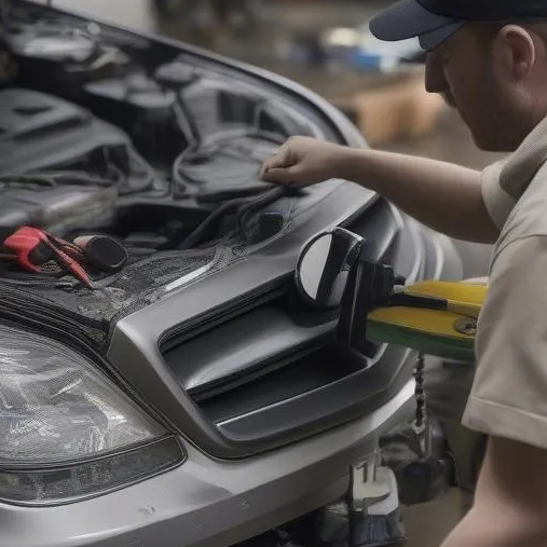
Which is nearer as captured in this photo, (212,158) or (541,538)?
(541,538)

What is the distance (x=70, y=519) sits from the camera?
55.8 inches

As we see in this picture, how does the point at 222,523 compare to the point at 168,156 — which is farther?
the point at 168,156

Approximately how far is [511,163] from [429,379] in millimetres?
731

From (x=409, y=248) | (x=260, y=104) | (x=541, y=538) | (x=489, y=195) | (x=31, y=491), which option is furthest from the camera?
(x=260, y=104)

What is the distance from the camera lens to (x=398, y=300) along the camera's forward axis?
1.73 meters

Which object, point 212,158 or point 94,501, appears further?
point 212,158

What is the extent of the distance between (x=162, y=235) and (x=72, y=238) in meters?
0.17

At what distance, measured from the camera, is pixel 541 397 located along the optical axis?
109 cm

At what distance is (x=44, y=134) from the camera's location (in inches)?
93.2

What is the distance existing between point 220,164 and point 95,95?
0.46 metres

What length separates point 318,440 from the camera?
1.68 meters

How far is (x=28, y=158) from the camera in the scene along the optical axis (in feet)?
7.41

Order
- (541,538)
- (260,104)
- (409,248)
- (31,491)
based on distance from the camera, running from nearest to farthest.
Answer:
1. (541,538)
2. (31,491)
3. (409,248)
4. (260,104)

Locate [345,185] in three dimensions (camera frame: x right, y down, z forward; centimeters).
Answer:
(13, -16, 217)

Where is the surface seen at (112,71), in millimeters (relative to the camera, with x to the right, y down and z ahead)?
(-362, -454, 2731)

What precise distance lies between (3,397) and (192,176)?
0.85m

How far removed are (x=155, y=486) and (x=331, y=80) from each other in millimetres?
5004

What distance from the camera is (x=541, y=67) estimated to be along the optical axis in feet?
4.28

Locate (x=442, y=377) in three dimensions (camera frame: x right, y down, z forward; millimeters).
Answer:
(273, 167, 2010)

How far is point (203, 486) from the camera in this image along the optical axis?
1.53 meters

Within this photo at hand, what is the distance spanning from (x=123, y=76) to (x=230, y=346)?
46.4 inches

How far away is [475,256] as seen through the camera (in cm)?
332
